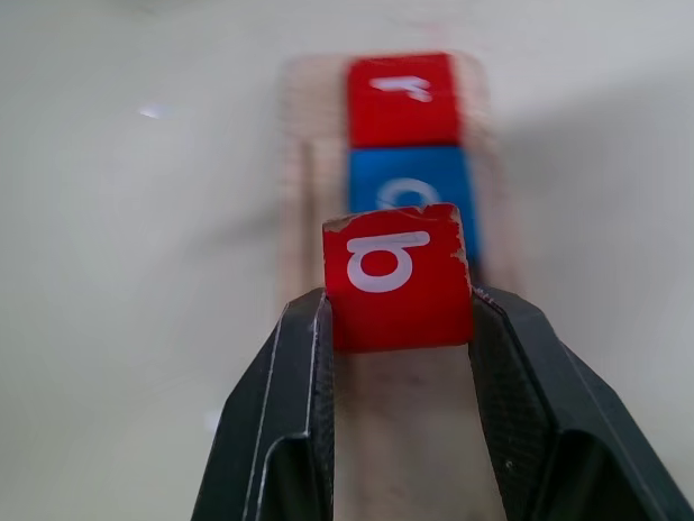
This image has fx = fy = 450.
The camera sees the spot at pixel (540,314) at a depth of 8 cm.
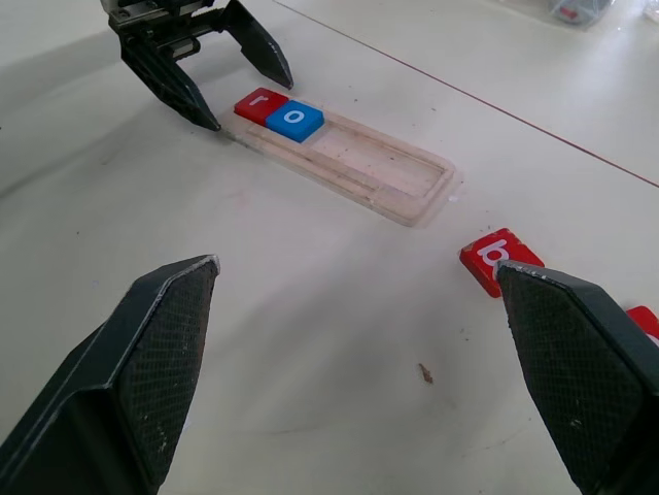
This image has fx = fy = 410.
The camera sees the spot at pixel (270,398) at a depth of 17 cm.
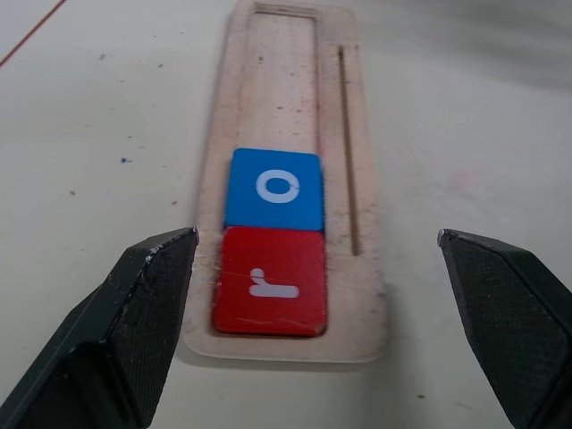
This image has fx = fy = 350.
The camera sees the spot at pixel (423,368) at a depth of 10 cm.
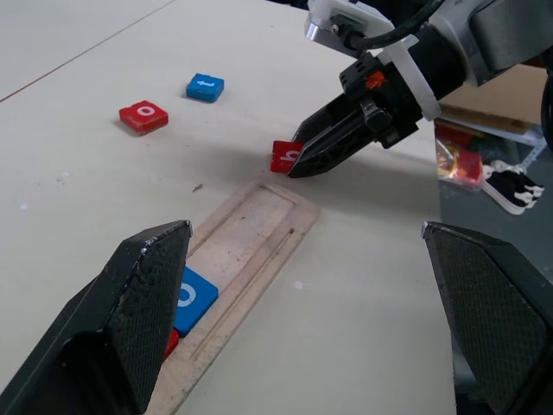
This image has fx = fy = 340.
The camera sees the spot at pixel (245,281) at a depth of 21 cm.
